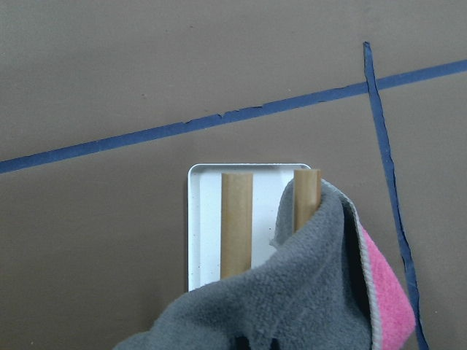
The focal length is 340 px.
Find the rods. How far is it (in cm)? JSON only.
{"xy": [236, 222], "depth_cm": 16.1}
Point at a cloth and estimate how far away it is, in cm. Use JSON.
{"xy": [306, 299], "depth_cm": 13.6}
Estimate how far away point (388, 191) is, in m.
0.299
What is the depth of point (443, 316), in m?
0.305
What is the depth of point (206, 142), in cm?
29.3
